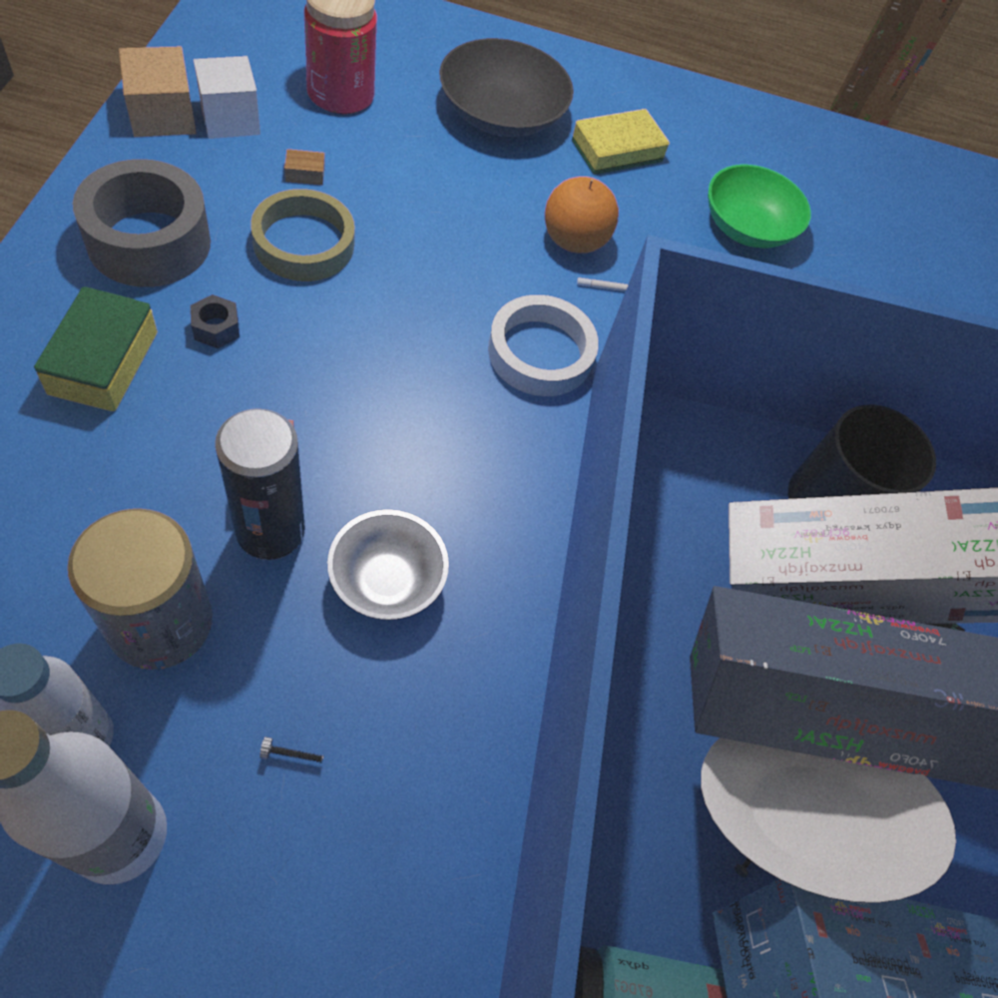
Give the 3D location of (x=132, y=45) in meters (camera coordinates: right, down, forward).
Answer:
(-0.873, -1.080, 2.143)

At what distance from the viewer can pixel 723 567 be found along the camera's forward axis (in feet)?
2.450

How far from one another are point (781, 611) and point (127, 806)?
0.402 meters

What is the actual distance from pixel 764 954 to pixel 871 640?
0.195 m

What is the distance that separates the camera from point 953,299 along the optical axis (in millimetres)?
952

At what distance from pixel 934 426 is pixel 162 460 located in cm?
66.3

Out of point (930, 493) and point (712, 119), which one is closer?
point (930, 493)

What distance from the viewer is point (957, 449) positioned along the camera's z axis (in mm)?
822

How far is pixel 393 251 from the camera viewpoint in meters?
0.868

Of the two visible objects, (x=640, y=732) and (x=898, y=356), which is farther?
(x=898, y=356)

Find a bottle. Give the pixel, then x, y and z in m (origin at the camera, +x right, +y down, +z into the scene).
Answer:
[76,802], at (-0.206, 0.148, 0.440)

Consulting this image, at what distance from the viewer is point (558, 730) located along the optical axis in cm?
57.7

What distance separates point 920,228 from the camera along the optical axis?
1.001 meters

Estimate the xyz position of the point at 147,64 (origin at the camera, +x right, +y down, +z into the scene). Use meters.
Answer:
(-0.341, -0.422, 0.874)

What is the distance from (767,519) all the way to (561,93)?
575mm

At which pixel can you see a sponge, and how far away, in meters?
(620, 141), 0.957 meters

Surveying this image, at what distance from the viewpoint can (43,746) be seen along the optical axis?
395 millimetres

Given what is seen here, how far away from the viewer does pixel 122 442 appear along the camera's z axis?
0.725 metres
